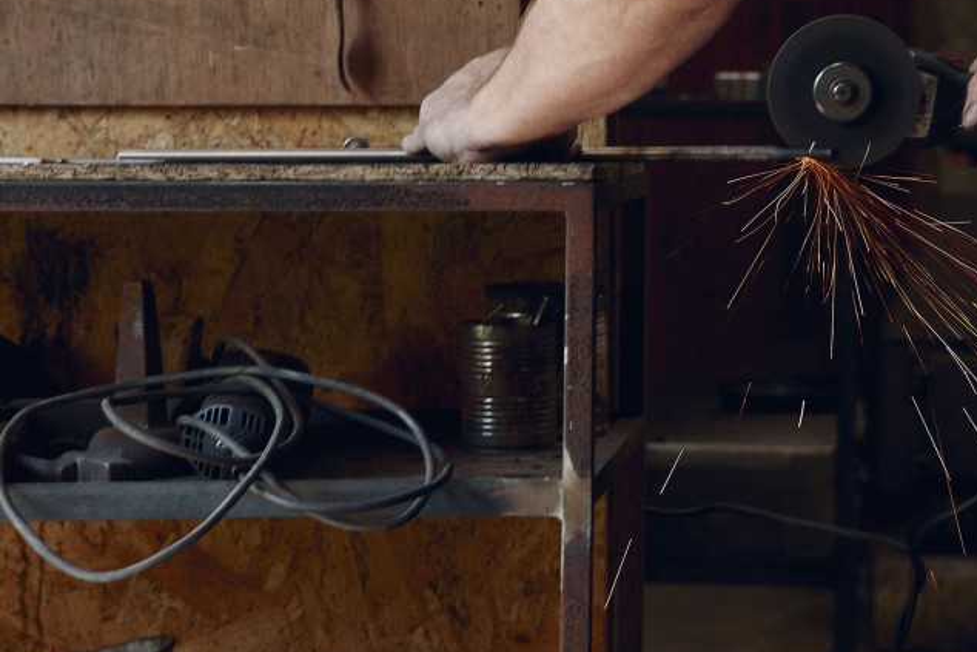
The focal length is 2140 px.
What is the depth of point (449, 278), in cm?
206.6
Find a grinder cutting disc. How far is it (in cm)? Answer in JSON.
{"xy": [845, 90], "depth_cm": 166.7}
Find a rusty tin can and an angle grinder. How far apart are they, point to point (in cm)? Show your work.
Rusty tin can: at (510, 381), depth ≈ 178.4 cm
Angle grinder: at (929, 97), depth ≈ 173.1 cm
Offset in the image plane ≈ 41.7 cm
Depth offset = 178.4 - 173.1 = 5.3 cm
Total distance = √(offset in the image plane² + depth offset²) = √(41.7² + 5.3²) = 42.0 cm
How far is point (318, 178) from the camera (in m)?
1.64
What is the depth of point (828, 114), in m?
1.67
